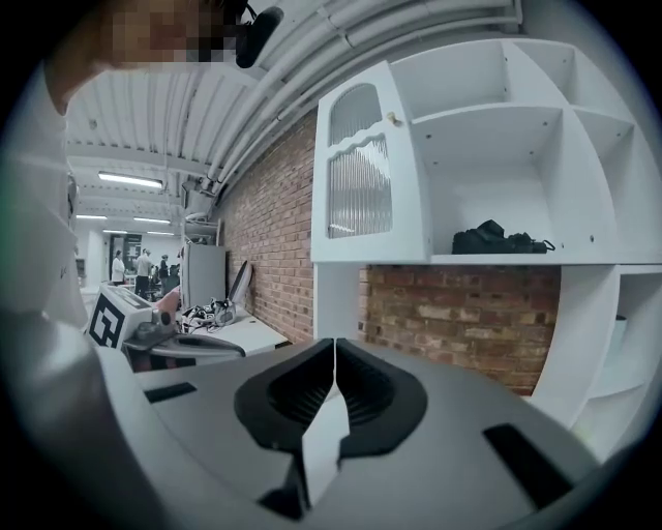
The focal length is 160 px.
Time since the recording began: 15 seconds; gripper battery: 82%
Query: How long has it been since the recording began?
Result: It has been 15 seconds since the recording began.
Query: In three-dimensional space, how far apart are the cabinet door seen at 358,175 and the spot at 260,268, in cm? Number only.
Result: 124.2
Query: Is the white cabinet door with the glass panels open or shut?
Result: Open
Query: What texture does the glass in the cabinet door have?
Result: Vertical ribs
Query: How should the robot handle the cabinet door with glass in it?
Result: Hold it by its small knob and swing it gently so the glass isn't knocked.
